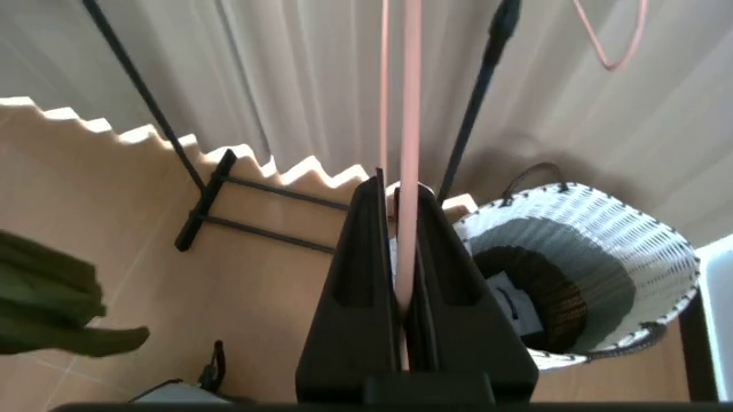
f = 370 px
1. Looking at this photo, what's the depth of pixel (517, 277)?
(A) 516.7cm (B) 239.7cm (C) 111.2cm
(C)
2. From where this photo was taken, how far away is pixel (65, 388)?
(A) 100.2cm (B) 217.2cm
(A)
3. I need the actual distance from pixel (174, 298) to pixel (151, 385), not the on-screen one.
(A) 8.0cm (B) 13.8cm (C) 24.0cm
(C)
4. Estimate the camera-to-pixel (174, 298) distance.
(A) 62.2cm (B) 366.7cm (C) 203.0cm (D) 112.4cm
(D)
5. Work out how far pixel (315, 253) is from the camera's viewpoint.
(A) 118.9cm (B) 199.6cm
(A)
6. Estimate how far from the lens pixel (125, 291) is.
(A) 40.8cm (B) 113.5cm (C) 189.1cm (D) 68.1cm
(B)
